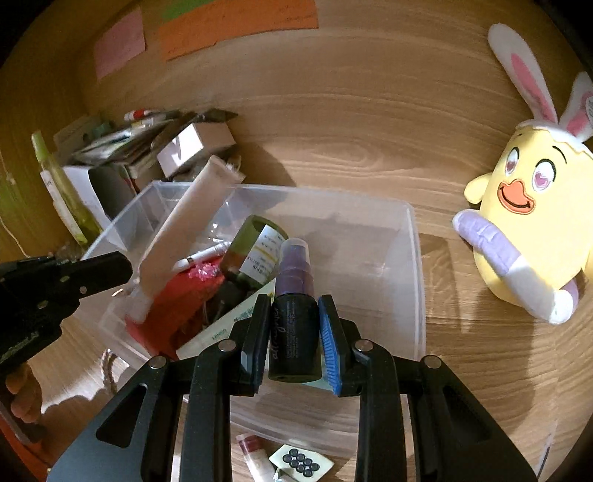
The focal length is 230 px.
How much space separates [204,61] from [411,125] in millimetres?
254

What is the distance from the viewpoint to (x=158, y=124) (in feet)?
0.699

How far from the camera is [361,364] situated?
0.235 feet

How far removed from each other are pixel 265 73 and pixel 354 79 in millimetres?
97

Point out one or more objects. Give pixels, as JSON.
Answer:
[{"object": "clear bin", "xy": [414, 259]}]

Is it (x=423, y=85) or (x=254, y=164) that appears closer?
(x=423, y=85)

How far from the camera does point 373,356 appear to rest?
0.233ft

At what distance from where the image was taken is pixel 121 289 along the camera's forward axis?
0.179 meters

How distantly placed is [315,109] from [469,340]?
27.8cm

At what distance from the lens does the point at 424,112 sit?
0.182 meters

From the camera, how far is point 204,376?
0.061 m

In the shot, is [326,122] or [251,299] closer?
[251,299]

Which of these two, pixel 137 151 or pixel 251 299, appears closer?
pixel 251 299

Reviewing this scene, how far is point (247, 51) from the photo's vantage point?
0.598 ft

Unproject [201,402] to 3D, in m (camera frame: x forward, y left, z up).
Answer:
(0.050, 0.026, -0.045)

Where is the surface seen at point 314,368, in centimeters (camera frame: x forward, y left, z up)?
(9.3, -1.0, -5.5)

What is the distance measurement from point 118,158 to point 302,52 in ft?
0.766

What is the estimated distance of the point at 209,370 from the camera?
0.210 ft
